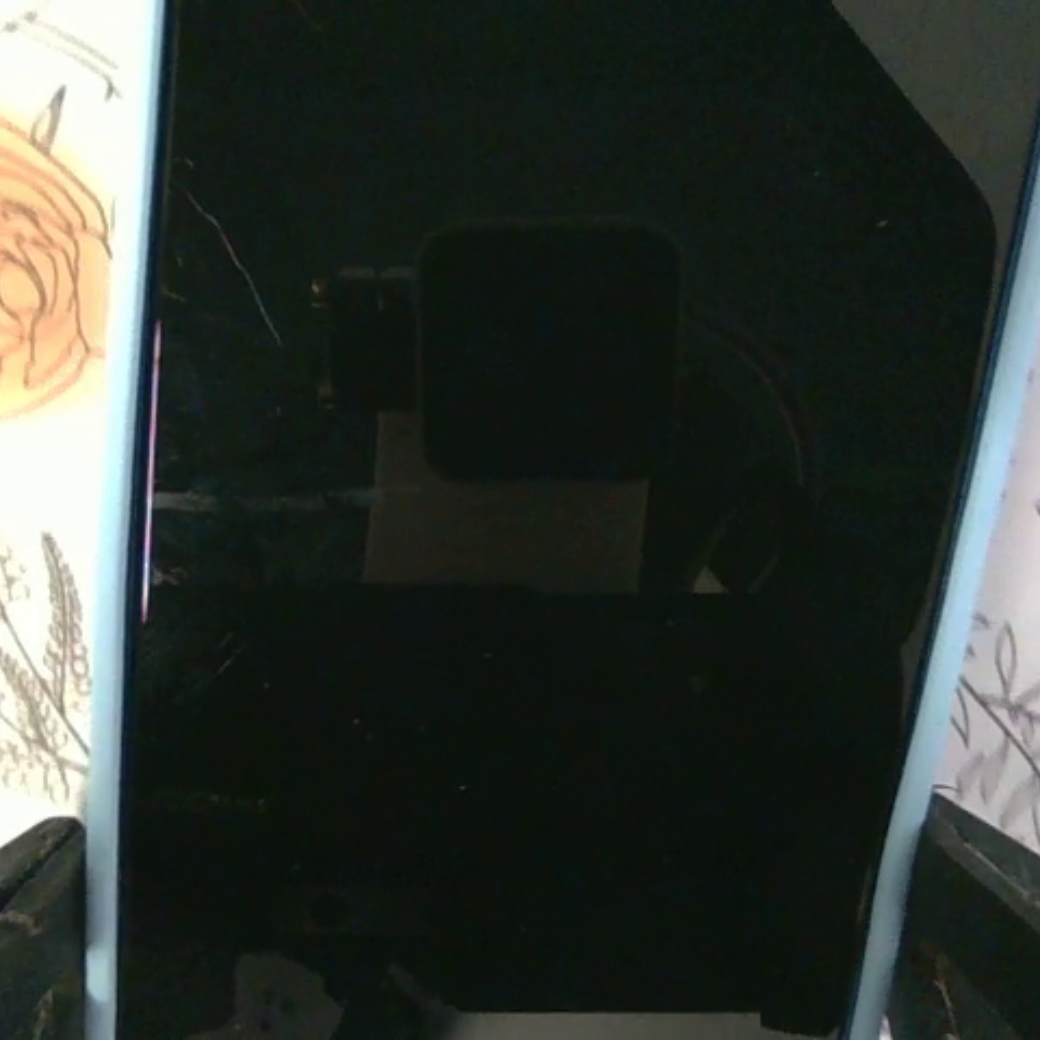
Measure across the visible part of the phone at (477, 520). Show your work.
Physical span: about 8.5 cm
Edge pixels: (105, 520), (993, 520)
Span in pixels = 993 - 105 = 888 px
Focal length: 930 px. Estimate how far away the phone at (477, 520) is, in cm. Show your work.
Distance from the camera = focal length * physical span / span in pixels = 930 * 8.5 / 888 = 8.9 cm
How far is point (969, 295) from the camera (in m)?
0.085
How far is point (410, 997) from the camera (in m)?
0.090
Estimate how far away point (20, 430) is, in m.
0.089
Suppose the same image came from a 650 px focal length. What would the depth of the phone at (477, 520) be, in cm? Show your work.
Distance from the camera = focal length * physical span / span in pixels = 650 * 8.5 / 888 = 6.2 cm
